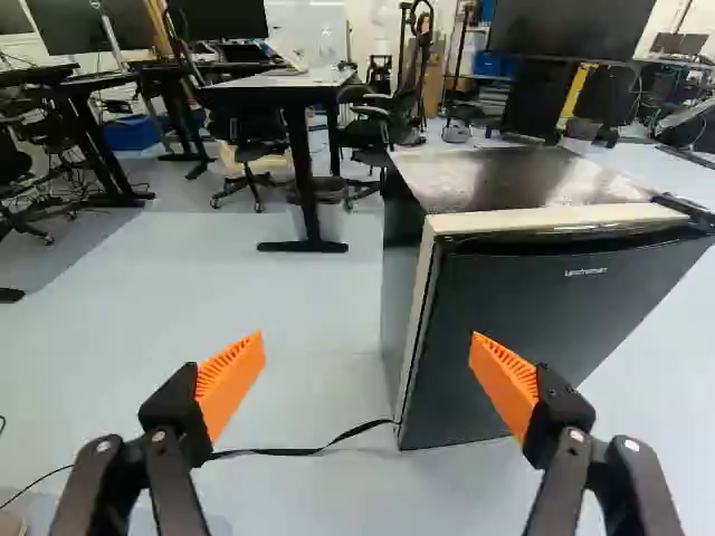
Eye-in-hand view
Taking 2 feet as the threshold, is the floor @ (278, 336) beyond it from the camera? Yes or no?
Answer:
yes
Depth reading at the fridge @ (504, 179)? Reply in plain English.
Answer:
From where the picture was taken, the fridge @ (504, 179) is about 1.7 feet away.
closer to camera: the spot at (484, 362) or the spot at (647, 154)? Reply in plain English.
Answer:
In the comparison between the spot at (484, 362) and the spot at (647, 154), the closer to the camera is the spot at (484, 362).
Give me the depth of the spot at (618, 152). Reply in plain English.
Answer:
The distance from the camera to the spot at (618, 152) is 10.8 feet.
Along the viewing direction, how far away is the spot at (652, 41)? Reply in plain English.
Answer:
In this image, the depth of the spot at (652, 41) is roughly 13.9 feet.
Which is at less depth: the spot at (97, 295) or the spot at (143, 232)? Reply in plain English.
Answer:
Between the spot at (97, 295) and the spot at (143, 232), the lens is nearest to the spot at (97, 295).
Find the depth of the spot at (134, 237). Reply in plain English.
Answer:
From the look of it, the spot at (134, 237) is 6.0 feet from the camera.
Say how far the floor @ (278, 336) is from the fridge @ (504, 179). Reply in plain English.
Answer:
From the floor @ (278, 336) to the fridge @ (504, 179) it is 3.4 feet.
